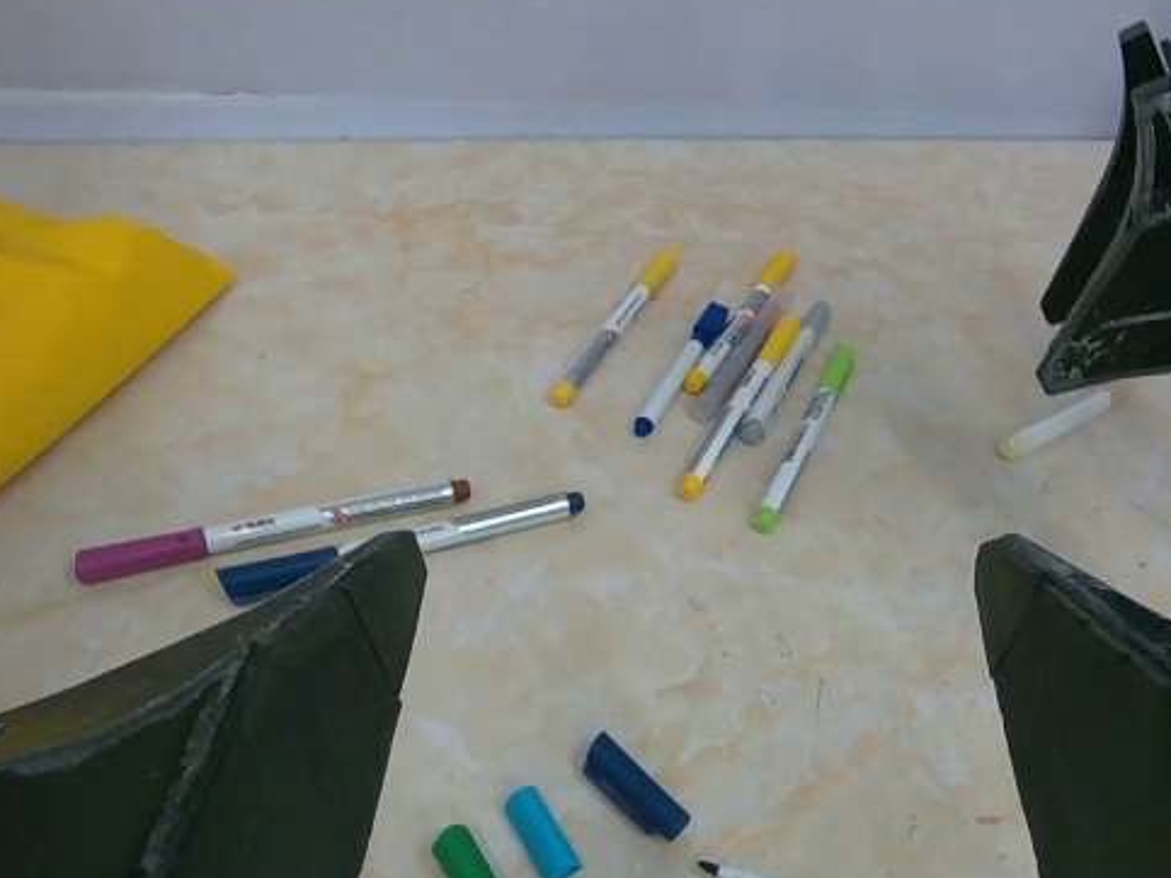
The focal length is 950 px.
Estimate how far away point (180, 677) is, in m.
0.09
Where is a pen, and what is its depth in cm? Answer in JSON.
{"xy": [115, 559], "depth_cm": 33.3}
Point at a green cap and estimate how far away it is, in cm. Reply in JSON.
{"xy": [454, 850], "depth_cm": 28.4}
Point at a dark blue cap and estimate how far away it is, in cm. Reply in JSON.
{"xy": [612, 770], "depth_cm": 31.7}
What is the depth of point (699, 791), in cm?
32.8
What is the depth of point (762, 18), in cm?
65.5
